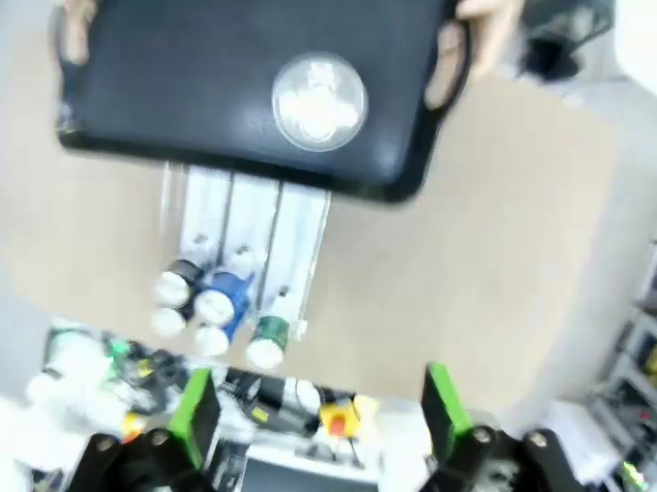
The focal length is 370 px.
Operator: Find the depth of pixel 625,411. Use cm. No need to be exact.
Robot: 151
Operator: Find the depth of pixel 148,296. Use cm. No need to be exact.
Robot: 63
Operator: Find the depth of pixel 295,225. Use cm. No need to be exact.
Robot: 57
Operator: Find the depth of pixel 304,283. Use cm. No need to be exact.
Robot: 60
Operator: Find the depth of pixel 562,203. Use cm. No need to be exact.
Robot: 55
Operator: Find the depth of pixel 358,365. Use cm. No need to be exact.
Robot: 65
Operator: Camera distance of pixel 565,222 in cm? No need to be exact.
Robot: 56
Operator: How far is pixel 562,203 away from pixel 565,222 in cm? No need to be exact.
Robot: 4
